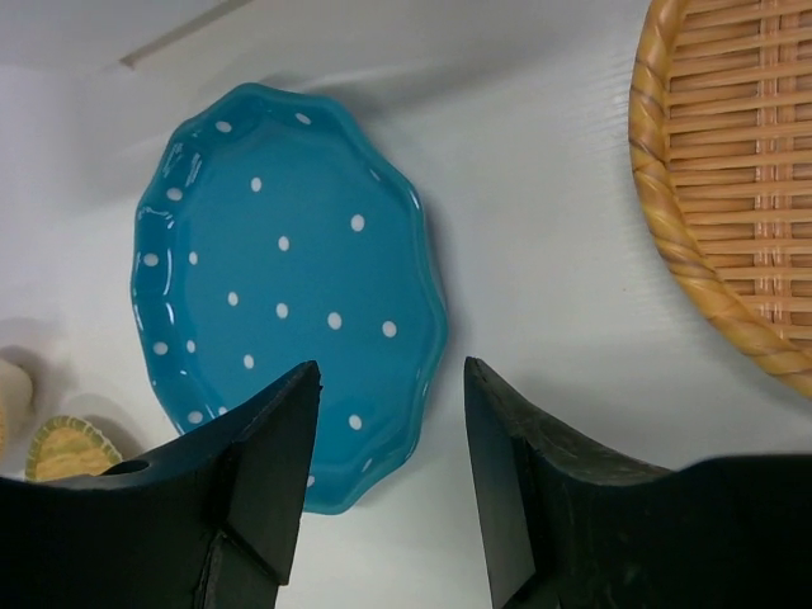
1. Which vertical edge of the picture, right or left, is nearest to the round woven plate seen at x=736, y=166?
Right.
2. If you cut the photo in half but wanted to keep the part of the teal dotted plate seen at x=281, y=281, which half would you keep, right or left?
Left.
